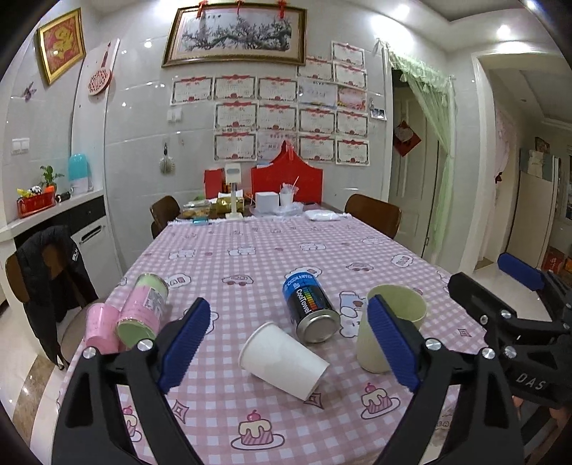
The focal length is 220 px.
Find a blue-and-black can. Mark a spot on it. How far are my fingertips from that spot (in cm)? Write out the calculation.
Where the fingertips would meet: pixel (287, 297), depth ~ 13.1 cm
Blue-and-black can: pixel (316, 322), depth ~ 27.8 cm
Forward = object depth - fingertip depth = 27.8 - 13.1 = 14.7 cm
Right of the fingertips ~ 3.9 cm
Down from the fingertips ~ 7.5 cm
Distance = sqrt(forward**2 + right**2 + down**2) = sqrt(14.7**2 + 3.9**2 + 7.5**2) = 17.0 cm
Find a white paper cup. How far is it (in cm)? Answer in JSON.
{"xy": [272, 356], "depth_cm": 21.3}
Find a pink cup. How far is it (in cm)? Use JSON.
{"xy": [108, 312], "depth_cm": 23.5}
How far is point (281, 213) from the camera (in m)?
0.970
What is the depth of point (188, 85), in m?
1.058
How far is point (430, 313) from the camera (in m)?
0.348
